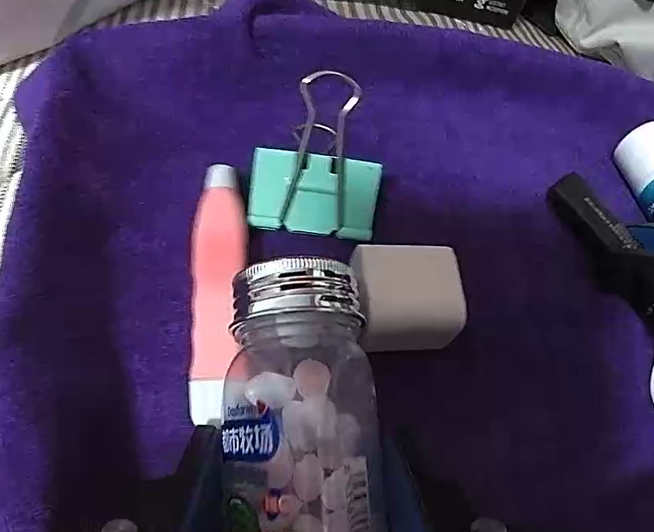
I'm trying to figure out if pixel (280, 298) or pixel (417, 273) is closer to the camera. Which?
pixel (280, 298)

Point to a purple towel.
(506, 125)

